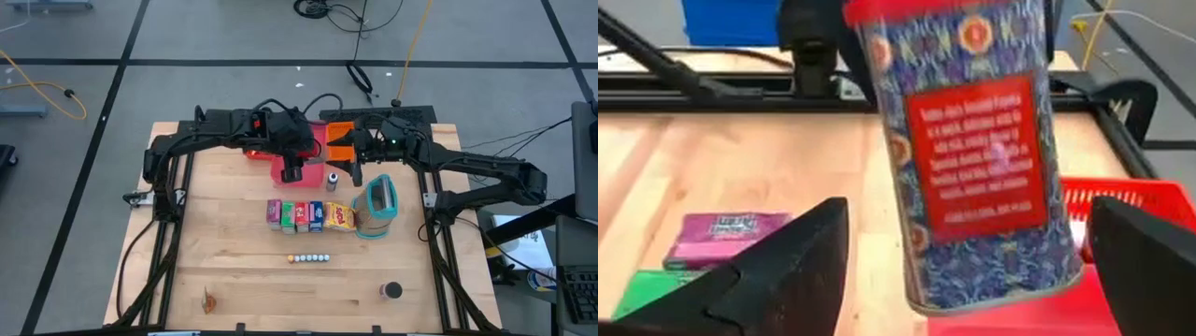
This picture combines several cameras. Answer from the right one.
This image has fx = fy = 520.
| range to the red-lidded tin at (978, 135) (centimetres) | 11.6 |
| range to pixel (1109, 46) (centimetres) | 267.8 |
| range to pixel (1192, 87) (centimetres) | 235.8 |
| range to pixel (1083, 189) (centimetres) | 47.4 |
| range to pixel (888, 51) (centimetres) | 11.3 |
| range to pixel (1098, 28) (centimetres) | 268.0 |
